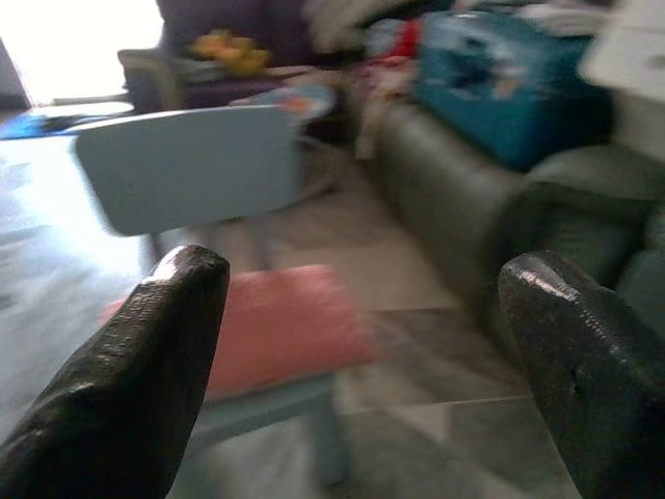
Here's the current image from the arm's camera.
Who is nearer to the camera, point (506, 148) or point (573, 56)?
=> point (573, 56)
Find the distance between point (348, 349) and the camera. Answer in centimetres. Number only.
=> 66.3
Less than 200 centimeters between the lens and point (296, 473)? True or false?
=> True
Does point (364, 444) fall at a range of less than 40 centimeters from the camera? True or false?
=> False
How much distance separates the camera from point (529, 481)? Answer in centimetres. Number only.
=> 82.0
